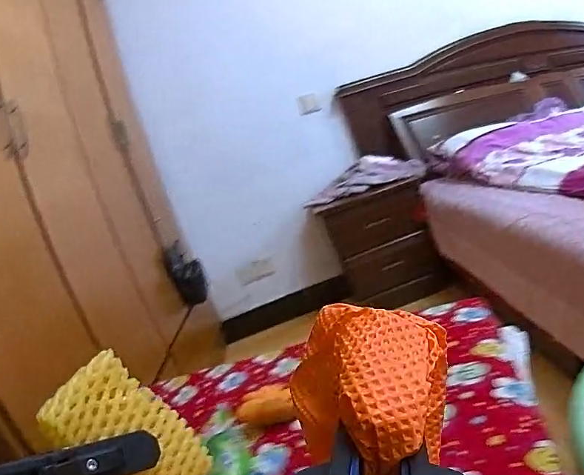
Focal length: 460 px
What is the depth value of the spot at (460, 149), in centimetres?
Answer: The camera is 167.9 centimetres from the spot at (460, 149).
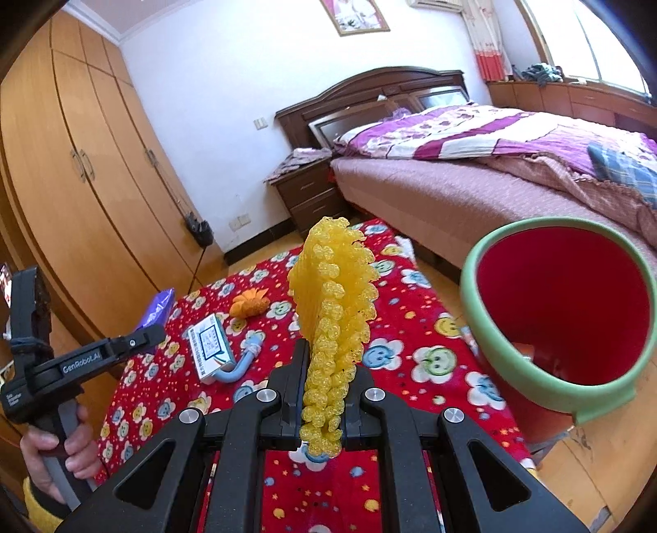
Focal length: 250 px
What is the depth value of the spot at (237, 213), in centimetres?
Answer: The camera is 193.3 centimetres from the spot at (237, 213).
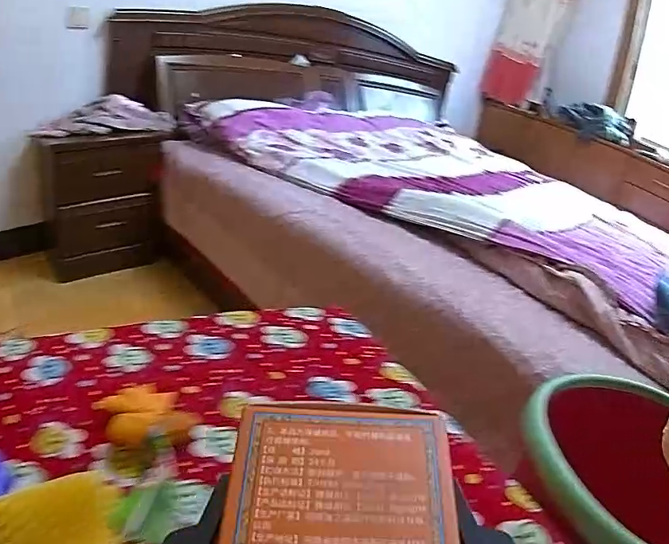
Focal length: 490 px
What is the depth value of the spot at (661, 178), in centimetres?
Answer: The camera is 247.2 centimetres from the spot at (661, 178).
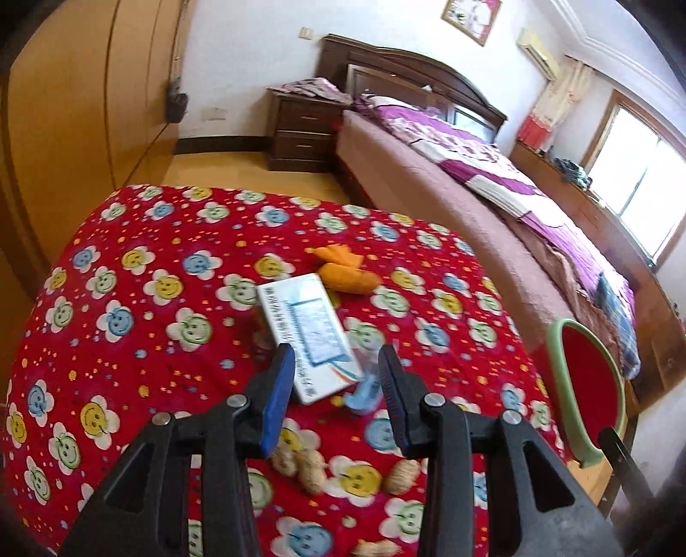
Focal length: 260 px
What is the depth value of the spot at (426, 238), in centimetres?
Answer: The camera is 36.5 centimetres from the spot at (426, 238).
